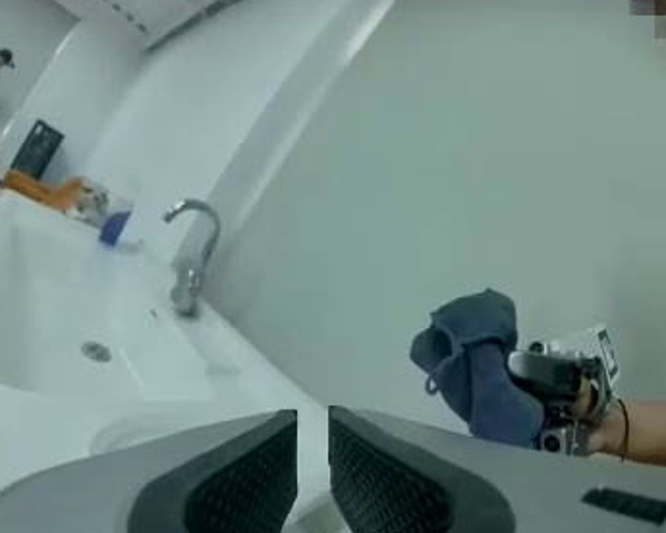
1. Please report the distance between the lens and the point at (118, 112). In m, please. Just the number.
2.442
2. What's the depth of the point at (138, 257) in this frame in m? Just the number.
0.860
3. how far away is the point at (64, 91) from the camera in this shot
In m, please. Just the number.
2.535
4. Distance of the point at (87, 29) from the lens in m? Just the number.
2.437
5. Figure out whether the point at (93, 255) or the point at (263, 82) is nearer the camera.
point at (93, 255)
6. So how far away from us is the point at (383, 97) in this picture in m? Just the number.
0.935
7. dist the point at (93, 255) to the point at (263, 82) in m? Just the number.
0.880
